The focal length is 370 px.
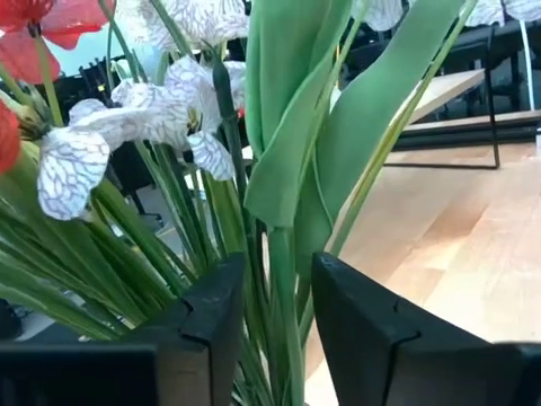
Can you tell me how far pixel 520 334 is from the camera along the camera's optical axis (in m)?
0.291

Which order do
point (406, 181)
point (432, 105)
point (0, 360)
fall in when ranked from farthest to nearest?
point (406, 181)
point (432, 105)
point (0, 360)

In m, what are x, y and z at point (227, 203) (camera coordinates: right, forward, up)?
(-0.014, 0.116, 0.000)

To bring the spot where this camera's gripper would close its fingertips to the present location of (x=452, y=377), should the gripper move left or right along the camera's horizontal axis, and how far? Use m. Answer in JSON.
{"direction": "right", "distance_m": 0.020}

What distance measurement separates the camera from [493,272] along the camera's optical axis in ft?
1.190

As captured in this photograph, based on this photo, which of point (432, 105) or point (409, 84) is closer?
point (409, 84)

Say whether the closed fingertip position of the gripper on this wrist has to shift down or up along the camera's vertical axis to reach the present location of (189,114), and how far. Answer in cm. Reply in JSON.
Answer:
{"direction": "up", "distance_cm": 4.8}

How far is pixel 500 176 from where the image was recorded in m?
0.535

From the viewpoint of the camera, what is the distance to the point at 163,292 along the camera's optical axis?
0.120 metres

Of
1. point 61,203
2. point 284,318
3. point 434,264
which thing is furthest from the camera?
point 434,264

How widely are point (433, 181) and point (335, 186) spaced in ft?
1.734

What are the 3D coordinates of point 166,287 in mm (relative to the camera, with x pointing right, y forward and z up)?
(-35, 119, -28)

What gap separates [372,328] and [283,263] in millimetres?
45

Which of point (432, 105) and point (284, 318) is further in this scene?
point (432, 105)

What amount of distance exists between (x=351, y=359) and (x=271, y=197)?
1.84 inches

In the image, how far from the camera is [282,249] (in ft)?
0.356

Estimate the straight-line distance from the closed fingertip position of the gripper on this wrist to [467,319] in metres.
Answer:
0.277

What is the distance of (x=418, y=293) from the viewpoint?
366mm

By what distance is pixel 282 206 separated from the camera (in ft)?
0.347

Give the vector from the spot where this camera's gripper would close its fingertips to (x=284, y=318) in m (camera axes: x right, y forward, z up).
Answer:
(0.002, 0.005, -0.016)

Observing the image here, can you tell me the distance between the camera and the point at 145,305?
0.389 ft

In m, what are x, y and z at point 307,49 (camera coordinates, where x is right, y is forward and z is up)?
(0.010, 0.098, 0.041)

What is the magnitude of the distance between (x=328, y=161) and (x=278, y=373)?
0.071 meters

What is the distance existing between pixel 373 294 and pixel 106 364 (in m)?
0.057

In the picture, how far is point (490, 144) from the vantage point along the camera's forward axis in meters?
0.641

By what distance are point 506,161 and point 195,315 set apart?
63.0 centimetres
